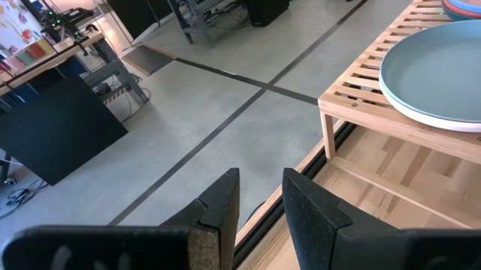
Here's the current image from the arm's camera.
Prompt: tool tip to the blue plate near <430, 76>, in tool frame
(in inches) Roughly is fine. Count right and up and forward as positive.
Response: [+9, +1, +9]

